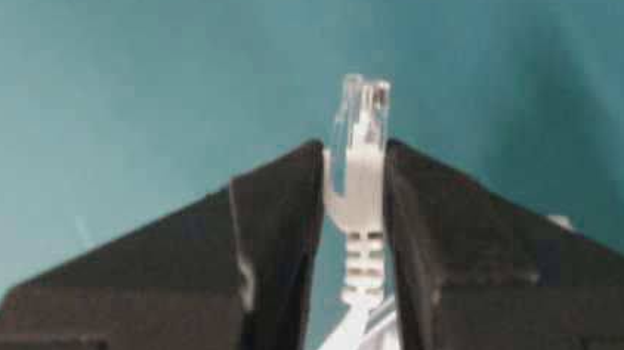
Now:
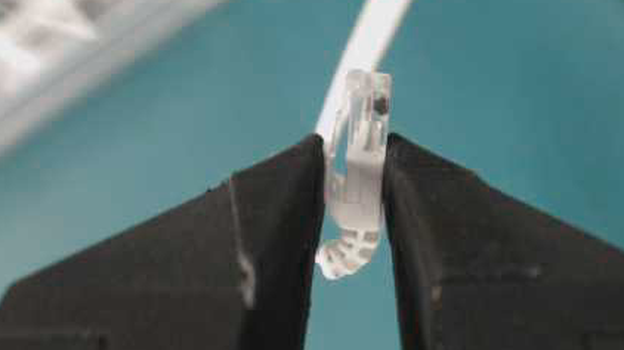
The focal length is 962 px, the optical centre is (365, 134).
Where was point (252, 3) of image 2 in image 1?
out of view
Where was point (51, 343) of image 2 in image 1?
on the gripper
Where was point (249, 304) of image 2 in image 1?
on the gripper
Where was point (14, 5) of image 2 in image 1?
out of view
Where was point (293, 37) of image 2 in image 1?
out of view
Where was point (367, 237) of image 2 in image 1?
moved
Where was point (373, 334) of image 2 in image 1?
out of view
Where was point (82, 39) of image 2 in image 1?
out of view
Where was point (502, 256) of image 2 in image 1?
on the gripper
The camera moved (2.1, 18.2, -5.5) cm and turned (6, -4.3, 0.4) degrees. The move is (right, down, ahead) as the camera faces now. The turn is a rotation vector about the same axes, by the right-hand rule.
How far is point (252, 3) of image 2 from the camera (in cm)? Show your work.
Same point in image 1: out of view, so can't triangulate
Estimated depth ≈ 26.4 cm
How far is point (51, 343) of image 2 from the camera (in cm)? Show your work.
Same point in image 1: it moves with the camera, so can't triangulate
Estimated depth ≈ 8.0 cm
